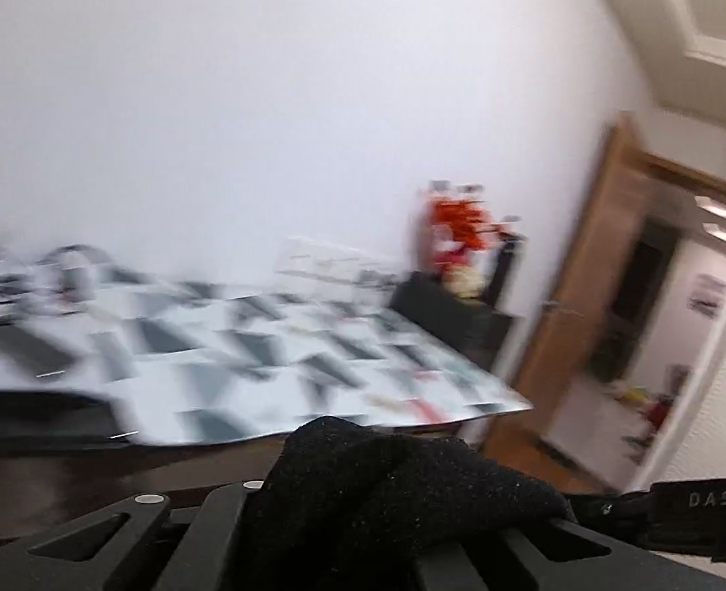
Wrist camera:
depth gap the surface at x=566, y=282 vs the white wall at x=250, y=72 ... 133cm.
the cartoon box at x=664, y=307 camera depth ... Not visible.
